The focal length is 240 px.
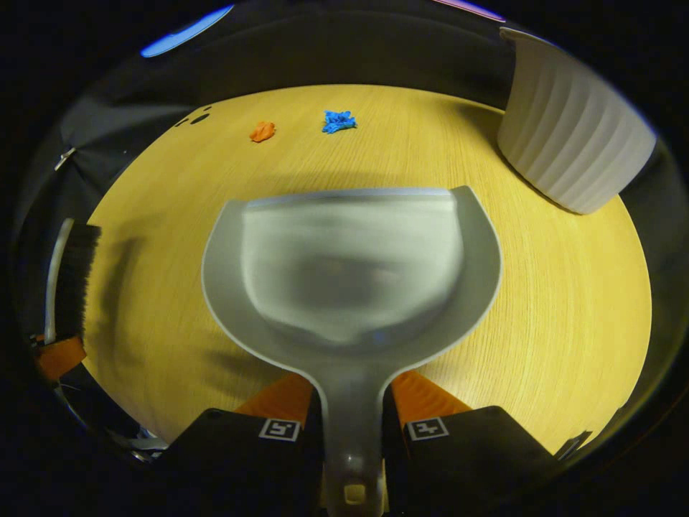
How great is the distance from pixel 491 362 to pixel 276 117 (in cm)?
45.1

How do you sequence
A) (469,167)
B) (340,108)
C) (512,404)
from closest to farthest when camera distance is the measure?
(512,404) → (469,167) → (340,108)

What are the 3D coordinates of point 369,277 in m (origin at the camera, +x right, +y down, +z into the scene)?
(0.018, 0.015, 0.163)

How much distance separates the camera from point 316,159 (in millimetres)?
233

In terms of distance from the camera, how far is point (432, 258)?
6.40 inches

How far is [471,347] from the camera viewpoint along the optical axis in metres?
0.134

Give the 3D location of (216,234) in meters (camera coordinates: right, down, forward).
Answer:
(-0.099, -0.022, 0.157)

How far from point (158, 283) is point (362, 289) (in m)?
0.212

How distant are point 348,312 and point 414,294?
4.8cm

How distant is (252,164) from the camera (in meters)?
0.242

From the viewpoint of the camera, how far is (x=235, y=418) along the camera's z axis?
62mm

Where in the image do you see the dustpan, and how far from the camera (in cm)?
[350, 273], 16.6 cm

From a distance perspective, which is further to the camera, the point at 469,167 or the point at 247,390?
the point at 469,167

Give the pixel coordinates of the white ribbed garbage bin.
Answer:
(573, 128)

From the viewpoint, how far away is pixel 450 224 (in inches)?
6.71

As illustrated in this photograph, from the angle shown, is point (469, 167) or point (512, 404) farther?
point (469, 167)

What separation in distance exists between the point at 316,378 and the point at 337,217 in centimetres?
13.4

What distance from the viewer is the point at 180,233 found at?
20.7 cm

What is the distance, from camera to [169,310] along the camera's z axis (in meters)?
0.168
